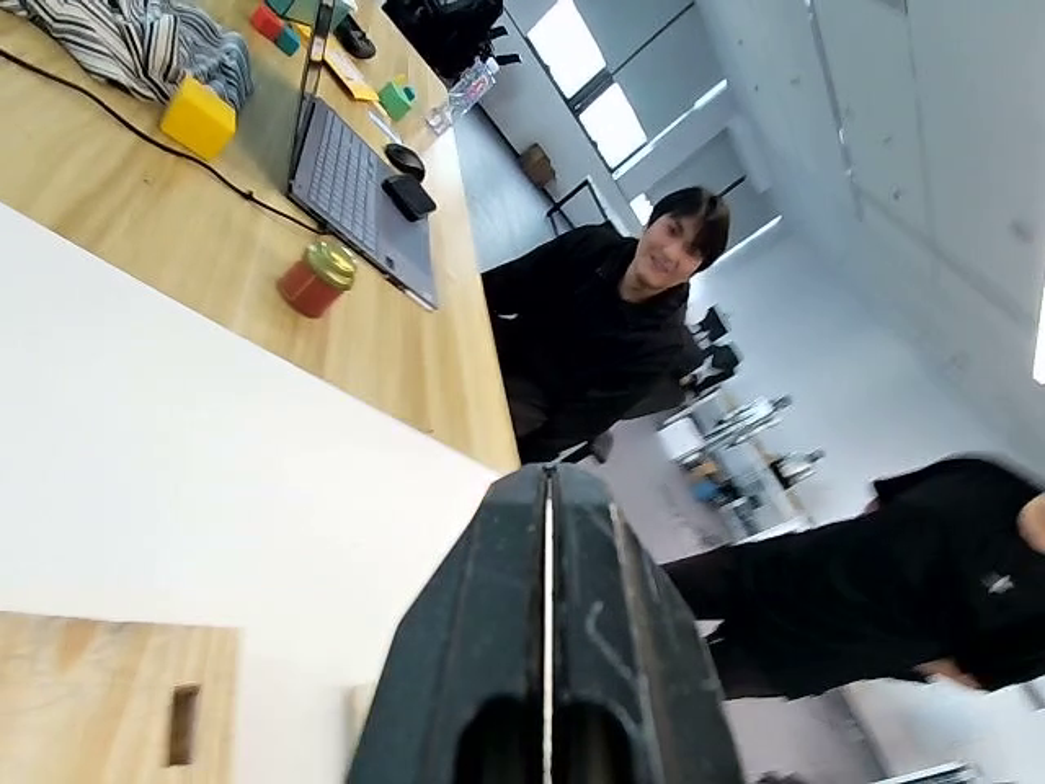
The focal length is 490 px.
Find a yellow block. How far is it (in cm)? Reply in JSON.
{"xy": [198, 121], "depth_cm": 50.2}
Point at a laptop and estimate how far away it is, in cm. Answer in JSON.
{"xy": [338, 175], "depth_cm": 72.8}
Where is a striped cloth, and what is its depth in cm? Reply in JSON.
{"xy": [142, 44], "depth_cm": 49.5}
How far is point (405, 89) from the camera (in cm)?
115.6
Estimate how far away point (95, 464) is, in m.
0.294
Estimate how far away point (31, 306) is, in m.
0.309
